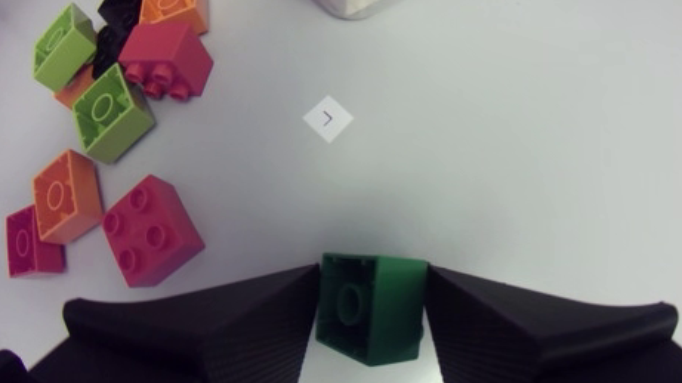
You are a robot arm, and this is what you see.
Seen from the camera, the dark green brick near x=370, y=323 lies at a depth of 11 cm.
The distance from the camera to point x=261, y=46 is 15 cm.
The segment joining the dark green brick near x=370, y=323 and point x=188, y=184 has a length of 9 cm.
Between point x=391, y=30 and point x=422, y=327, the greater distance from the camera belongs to point x=391, y=30.
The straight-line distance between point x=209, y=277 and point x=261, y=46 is 10 cm.
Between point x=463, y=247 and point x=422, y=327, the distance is 4 cm.
